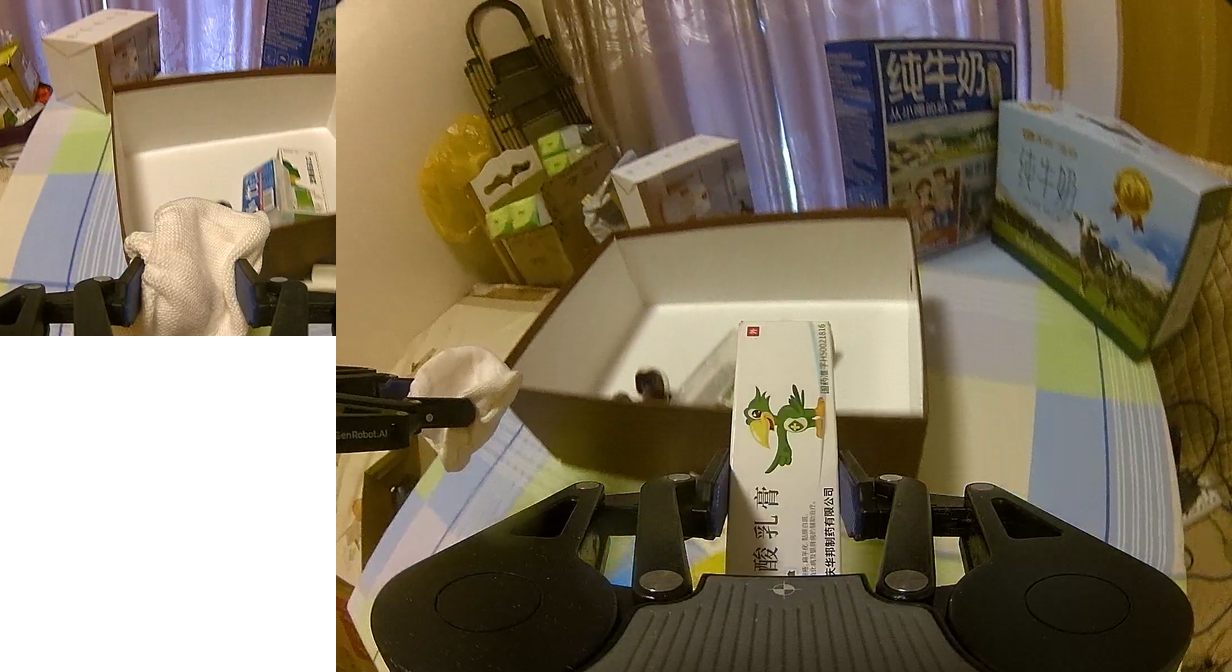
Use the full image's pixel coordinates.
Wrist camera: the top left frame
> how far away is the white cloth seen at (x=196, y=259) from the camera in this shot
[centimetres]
14.3 centimetres
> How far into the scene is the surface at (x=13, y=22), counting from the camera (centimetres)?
135.6 centimetres
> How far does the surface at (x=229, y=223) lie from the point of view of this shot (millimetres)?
169 millimetres
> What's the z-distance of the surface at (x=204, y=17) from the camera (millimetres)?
1370 millimetres
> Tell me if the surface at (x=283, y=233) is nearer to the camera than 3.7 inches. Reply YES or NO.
NO
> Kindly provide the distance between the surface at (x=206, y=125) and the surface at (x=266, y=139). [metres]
0.103 metres
